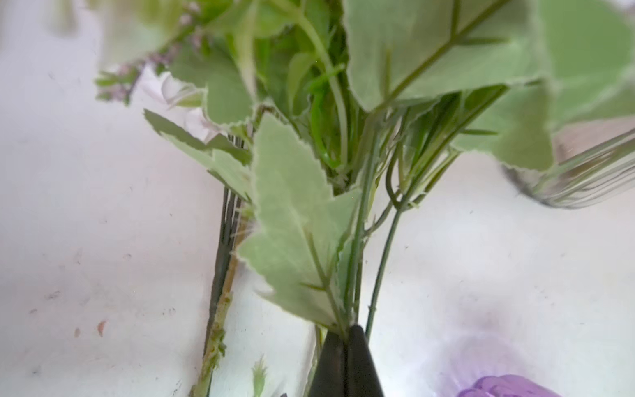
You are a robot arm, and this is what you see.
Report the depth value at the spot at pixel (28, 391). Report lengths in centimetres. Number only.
17.8
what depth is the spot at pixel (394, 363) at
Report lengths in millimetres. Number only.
199
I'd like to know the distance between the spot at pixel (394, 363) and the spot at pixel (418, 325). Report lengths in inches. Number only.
1.2
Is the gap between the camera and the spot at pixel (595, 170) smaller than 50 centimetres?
yes
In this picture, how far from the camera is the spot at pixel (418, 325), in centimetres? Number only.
20.7
